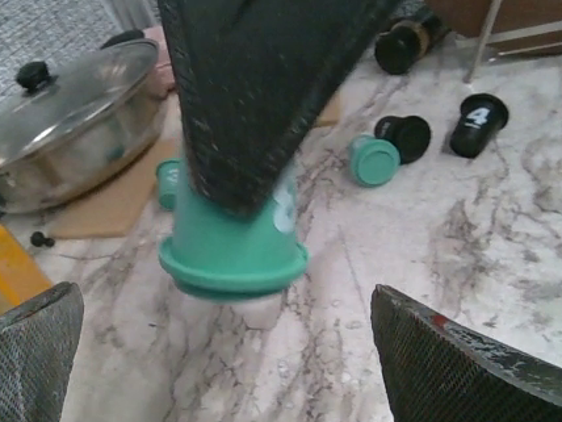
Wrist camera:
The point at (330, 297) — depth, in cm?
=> 34.0
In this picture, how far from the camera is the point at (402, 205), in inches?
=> 15.3
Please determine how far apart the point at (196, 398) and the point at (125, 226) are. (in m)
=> 0.210
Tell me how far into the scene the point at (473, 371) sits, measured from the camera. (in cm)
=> 8.9
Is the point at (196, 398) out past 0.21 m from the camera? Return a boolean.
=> true
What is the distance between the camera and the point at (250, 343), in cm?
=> 32.9
